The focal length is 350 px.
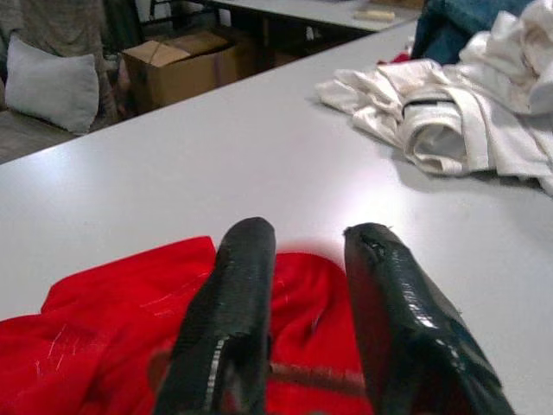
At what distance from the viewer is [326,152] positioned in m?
0.482

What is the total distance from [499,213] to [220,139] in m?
0.371

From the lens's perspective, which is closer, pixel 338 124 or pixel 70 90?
pixel 338 124

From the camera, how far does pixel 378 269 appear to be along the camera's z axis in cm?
7.2

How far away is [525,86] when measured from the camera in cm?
41.6

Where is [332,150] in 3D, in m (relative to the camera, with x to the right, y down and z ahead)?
(0.076, -0.084, 0.488)

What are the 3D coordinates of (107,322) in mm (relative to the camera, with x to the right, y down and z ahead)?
(-122, 81, 249)

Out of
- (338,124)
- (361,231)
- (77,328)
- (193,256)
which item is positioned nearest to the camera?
(361,231)

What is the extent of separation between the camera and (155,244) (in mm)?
353

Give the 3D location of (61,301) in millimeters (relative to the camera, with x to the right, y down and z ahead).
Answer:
(-177, 75, 285)

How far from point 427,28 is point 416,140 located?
29.1cm

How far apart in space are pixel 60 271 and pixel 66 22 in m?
0.996

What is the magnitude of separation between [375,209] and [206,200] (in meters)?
0.193

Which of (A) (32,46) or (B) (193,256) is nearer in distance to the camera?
(B) (193,256)

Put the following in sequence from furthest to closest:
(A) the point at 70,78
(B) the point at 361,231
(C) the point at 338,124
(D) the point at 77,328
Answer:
(A) the point at 70,78
(C) the point at 338,124
(D) the point at 77,328
(B) the point at 361,231

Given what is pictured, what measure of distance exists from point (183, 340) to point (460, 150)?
460 millimetres

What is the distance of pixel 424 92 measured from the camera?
46.9 centimetres

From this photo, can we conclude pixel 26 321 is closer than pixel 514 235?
Yes

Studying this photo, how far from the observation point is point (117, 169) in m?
0.457

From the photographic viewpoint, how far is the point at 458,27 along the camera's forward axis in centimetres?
55.4

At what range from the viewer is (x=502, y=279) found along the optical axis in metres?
0.320

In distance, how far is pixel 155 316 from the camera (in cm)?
25.9

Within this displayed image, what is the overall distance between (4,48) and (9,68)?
176 mm
